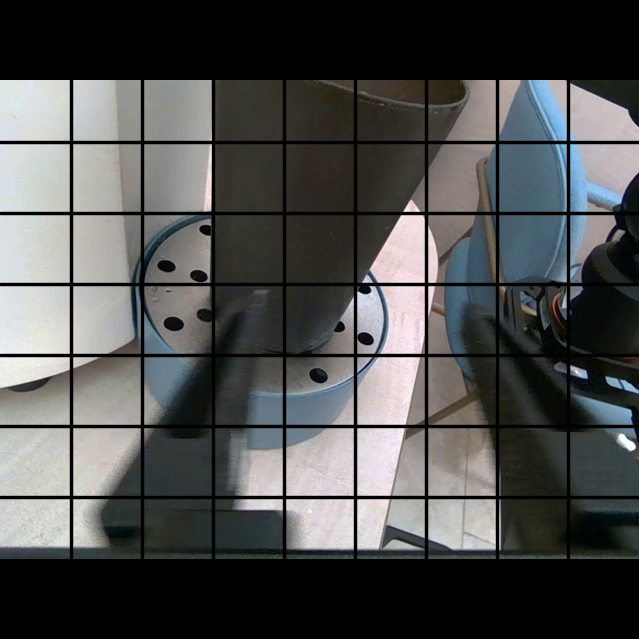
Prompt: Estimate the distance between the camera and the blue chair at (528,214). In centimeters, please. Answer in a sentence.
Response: From the lens, the blue chair at (528,214) is about 65.2 cm away.

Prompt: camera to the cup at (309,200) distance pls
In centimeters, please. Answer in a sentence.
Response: The depth of the cup at (309,200) is 13.3 cm.

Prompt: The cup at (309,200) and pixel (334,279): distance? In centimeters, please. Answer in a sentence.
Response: distance from the cup at (309,200) to pixel (334,279) is roughly 3.8 cm

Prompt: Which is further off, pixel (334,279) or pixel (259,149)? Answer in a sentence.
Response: In this photo, of pixel (334,279) and pixel (259,149), the more distant one is pixel (334,279).

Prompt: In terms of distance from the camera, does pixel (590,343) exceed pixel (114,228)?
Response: yes

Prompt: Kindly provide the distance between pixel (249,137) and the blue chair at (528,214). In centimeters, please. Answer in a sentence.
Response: The straight-line distance between pixel (249,137) and the blue chair at (528,214) is 63.1 cm.

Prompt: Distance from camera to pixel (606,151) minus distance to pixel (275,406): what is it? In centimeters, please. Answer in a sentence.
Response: The extra depth of pixel (606,151) over pixel (275,406) is 78.5 cm.

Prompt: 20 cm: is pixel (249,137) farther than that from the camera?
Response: no

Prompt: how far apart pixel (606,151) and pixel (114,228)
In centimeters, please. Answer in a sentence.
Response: The segment joining pixel (606,151) and pixel (114,228) has a length of 113.6 cm.

